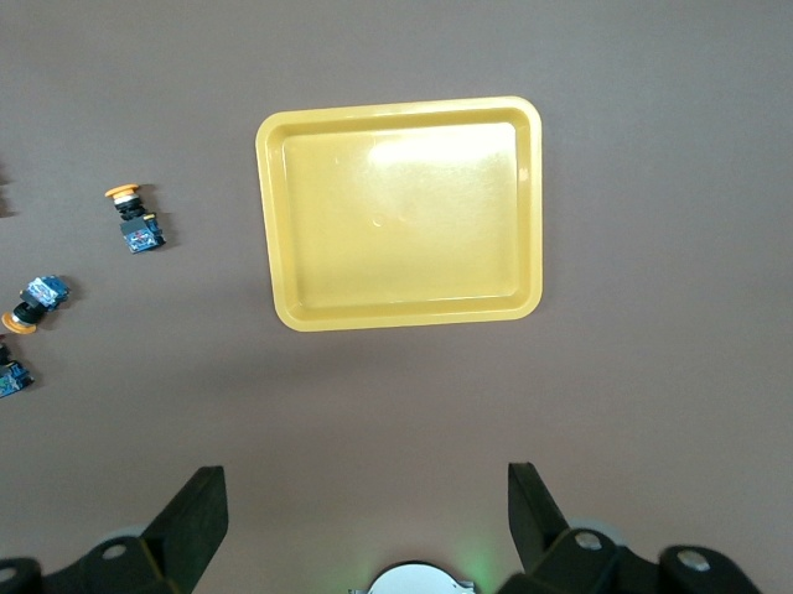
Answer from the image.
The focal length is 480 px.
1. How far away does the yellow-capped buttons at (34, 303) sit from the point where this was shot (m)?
0.603 m
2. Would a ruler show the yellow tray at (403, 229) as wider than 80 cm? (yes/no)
no
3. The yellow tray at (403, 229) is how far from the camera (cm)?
60.1 cm
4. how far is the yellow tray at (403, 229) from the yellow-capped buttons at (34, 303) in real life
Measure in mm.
478 mm
